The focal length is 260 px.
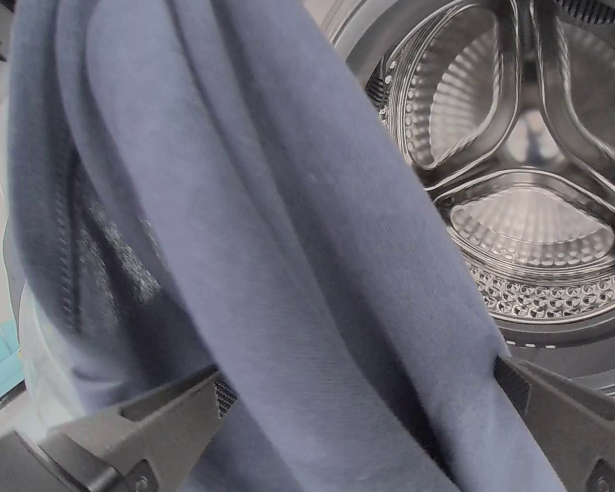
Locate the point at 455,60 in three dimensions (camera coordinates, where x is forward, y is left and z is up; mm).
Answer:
(309, -222, 298)

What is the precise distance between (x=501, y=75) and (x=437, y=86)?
0.12 m

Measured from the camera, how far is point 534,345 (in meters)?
0.17

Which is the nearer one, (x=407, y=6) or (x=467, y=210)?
(x=407, y=6)

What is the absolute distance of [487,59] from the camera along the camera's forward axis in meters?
0.27

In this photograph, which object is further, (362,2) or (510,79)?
(510,79)

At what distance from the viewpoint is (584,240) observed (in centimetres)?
26.3

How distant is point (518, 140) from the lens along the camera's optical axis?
0.913 feet

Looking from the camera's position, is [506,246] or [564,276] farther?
[506,246]

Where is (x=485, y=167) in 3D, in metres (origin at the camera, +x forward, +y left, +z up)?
(0.347, -0.284, 0.127)

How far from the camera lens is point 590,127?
19.0 cm

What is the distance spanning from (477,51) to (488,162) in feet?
0.59

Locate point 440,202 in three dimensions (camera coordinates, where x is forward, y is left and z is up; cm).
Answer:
(45.7, -25.6, 8.4)

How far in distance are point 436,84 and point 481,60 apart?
0.09 meters

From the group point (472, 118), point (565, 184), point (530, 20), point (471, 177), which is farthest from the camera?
point (471, 177)

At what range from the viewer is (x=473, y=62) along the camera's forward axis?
286mm

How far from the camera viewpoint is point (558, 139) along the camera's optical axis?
231 millimetres

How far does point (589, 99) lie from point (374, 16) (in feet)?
1.08

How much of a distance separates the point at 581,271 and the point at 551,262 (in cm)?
5.3

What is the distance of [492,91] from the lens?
27.7 centimetres

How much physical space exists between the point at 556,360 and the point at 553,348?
16 mm

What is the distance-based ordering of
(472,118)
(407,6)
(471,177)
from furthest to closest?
(471,177), (472,118), (407,6)

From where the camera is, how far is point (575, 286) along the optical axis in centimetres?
26.5
